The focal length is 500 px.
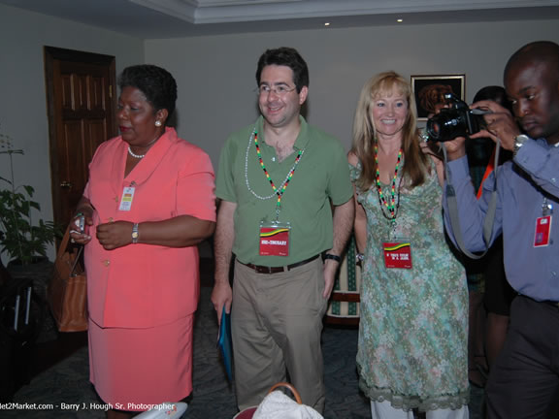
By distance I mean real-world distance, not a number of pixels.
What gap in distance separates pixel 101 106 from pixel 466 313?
548 centimetres

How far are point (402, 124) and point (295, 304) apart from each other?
0.92 m

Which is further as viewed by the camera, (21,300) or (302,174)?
(21,300)

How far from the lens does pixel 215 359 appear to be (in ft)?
12.0

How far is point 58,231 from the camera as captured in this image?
4755mm

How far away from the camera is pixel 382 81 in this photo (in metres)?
2.22

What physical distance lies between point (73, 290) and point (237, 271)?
0.75m

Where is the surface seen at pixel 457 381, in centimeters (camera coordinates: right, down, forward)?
(76, 73, 213)

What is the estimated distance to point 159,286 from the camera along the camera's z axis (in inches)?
79.7

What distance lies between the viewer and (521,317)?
5.58ft

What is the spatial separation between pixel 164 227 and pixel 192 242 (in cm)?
14

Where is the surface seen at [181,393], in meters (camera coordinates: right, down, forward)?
(-0.42, 0.78, 2.15)

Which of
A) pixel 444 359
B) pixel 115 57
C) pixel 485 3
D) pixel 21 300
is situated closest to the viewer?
pixel 444 359

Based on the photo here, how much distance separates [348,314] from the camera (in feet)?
12.0

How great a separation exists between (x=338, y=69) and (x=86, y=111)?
133 inches

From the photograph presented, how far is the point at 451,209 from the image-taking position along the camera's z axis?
184 cm

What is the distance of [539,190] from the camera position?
1638 mm

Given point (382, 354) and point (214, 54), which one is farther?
point (214, 54)

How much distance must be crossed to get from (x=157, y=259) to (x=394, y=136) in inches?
46.0

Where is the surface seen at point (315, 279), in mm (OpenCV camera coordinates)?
(160, 310, 2212)

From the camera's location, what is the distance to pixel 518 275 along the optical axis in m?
1.68

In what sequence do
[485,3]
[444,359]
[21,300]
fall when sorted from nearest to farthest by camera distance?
[444,359] < [21,300] < [485,3]

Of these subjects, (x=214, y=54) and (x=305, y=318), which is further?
(x=214, y=54)
